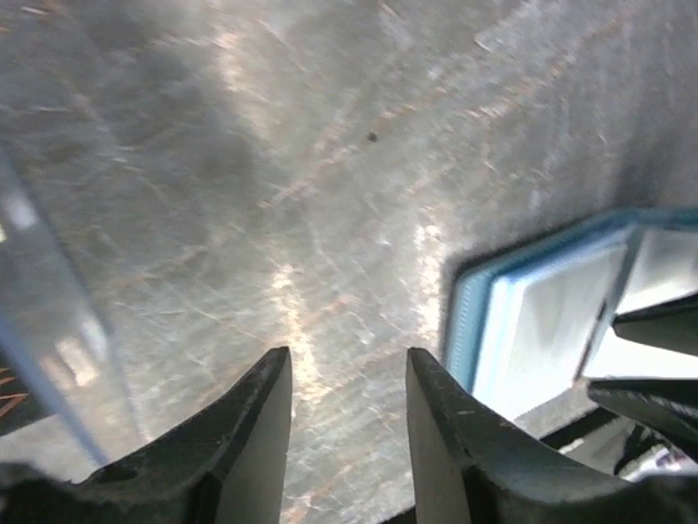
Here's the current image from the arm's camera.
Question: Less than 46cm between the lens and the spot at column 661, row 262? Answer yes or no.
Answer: yes

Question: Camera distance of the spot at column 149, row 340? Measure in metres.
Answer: approx. 0.162m

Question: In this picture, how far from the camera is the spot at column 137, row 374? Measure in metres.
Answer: approx. 0.166m

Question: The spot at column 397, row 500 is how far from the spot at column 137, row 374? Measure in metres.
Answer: approx. 0.182m

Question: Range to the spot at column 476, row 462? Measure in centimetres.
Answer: approx. 7.6cm

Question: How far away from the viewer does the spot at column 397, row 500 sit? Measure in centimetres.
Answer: approx. 29.7cm

